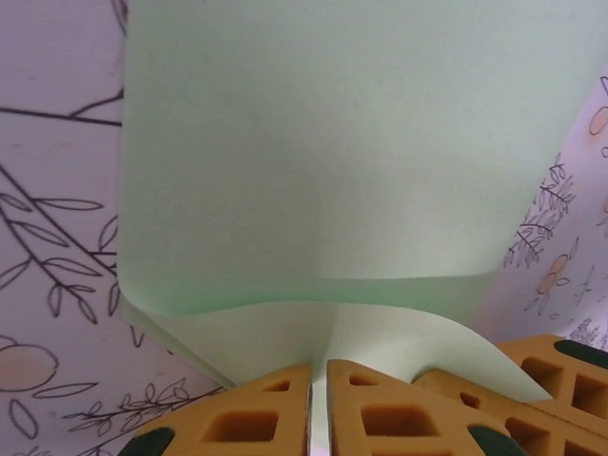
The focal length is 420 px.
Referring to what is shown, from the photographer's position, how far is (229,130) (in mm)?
62

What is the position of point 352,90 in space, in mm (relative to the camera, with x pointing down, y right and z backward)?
(-23, 8, -69)

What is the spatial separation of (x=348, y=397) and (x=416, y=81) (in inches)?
2.27

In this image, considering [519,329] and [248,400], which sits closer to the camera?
[248,400]

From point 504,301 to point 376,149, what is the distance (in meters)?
0.085

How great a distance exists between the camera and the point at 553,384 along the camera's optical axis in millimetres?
111

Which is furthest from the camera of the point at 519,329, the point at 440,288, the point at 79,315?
the point at 519,329

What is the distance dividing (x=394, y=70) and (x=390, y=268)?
0.044 meters

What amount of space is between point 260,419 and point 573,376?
0.292 ft

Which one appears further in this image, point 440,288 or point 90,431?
point 440,288

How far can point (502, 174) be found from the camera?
3.96 inches

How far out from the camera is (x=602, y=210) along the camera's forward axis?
5.46 inches

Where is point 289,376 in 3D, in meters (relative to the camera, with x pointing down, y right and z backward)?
(0.029, -0.003, -0.082)

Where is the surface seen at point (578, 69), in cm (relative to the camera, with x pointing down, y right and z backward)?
(-3.8, 6.5, -9.6)

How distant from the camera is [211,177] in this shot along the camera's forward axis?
0.064 meters

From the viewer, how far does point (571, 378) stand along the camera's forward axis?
0.109 m

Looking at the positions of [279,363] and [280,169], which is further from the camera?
[279,363]

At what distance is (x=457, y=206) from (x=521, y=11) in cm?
4.2

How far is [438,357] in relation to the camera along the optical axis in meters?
0.118

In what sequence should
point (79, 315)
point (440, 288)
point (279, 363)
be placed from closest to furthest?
point (79, 315) → point (279, 363) → point (440, 288)

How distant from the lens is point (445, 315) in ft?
0.388

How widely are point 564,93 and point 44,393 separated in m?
0.123

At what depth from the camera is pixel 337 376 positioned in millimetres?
81
